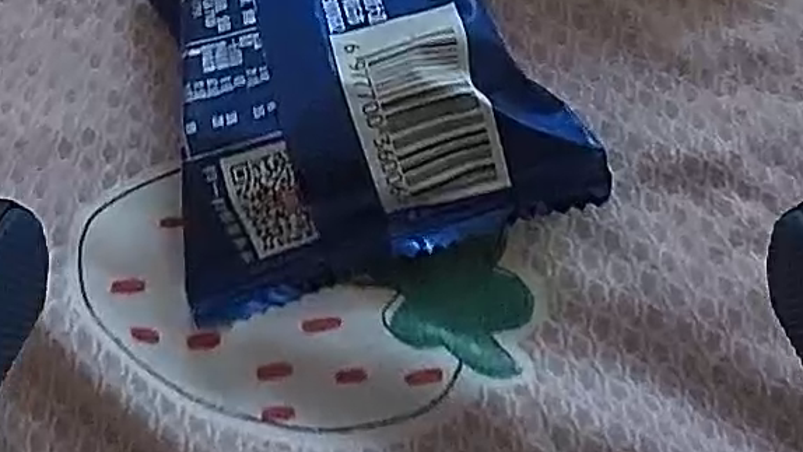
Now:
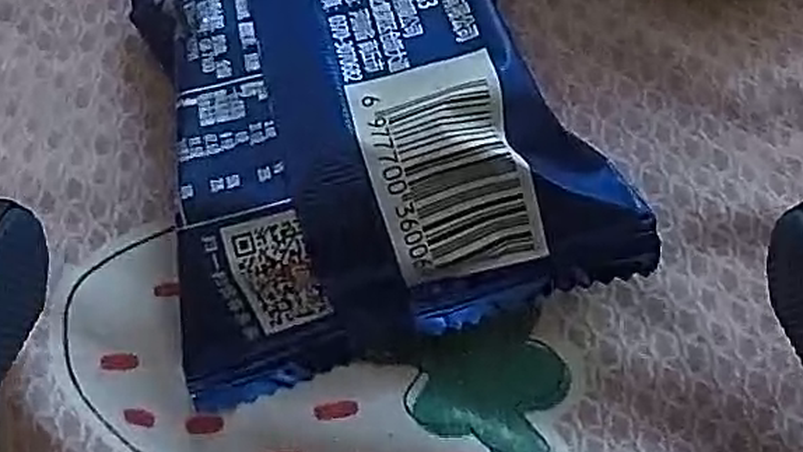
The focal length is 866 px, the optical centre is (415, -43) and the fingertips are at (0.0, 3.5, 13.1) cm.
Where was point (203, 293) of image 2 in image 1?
[204, 221]
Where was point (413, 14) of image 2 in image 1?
out of view
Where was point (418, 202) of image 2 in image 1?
[394, 134]
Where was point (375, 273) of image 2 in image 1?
[357, 202]
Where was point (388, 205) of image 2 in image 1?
[367, 138]
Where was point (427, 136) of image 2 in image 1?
[401, 77]
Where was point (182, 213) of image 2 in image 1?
[187, 147]
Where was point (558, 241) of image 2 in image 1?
[519, 172]
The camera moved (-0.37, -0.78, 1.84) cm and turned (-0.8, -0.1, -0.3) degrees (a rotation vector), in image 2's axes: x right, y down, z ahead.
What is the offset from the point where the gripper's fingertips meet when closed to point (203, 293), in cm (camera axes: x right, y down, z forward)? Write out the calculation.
Match in image 1: (204, 221)
Lens distortion: too large to triangulate
Depth ≈ 11.4 cm
Right of the camera ≈ -3.0 cm
Down from the camera ≈ 4.8 cm
Offset = (right, down, depth) − fingertips = (-3.0, 4.8, 11.4) − (0.0, 3.5, 13.1) = (-3.0, 1.3, -1.7) cm
If I closed now, would that point be between the fingertips? maybe
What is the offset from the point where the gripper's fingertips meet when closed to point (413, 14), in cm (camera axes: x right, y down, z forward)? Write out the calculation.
Match in image 1: out of view, so can't triangulate
Depth ≈ 13.2 cm
Right of the camera = (x − centre x) × depth ÷ focal length = (413 − 415) × 13.2 ÷ 866 = 0.0 cm
Down from the camera = (y − centre y) × depth ÷ focal length = (14 − (-43)) × 13.2 ÷ 866 = 0.9 cm
Offset = (right, down, depth) − fingertips = (0.0, 0.9, 13.2) − (0.0, 3.5, 13.1) = (0.0, -2.6, 0.1) cm
If I closed now, would that point be between the fingertips? no
